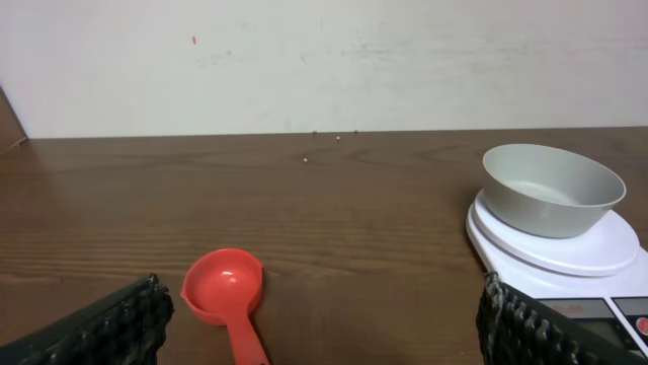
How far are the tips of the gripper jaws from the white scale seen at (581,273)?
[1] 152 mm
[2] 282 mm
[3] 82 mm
[2]
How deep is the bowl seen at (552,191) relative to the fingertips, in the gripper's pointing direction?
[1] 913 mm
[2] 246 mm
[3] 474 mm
[2]
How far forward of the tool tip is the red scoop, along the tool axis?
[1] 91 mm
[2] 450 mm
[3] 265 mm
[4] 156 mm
[4]
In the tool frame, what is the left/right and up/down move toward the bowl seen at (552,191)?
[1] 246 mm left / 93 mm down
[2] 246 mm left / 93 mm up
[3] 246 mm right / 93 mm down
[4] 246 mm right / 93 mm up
[3]
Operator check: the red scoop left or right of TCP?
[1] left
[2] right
[1]
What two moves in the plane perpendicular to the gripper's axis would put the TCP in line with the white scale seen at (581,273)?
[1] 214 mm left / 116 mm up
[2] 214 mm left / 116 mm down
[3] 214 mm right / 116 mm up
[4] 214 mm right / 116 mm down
[4]
